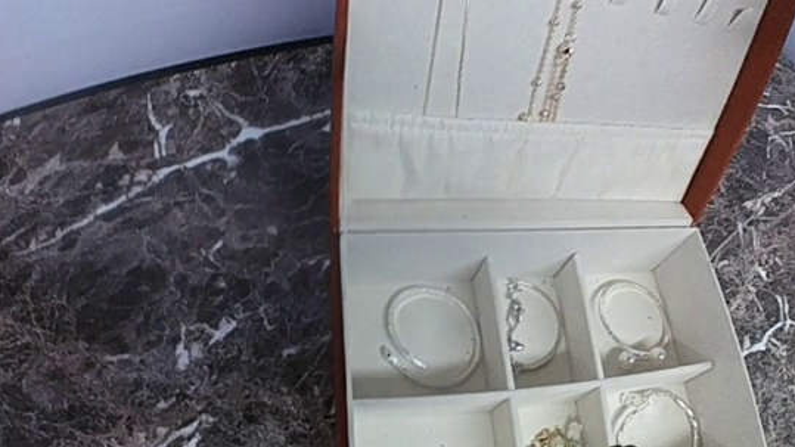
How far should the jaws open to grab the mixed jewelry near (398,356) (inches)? 2.2 inches
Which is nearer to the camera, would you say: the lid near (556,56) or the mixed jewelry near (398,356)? The lid
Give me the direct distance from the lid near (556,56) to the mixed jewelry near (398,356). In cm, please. 18.0 centimeters
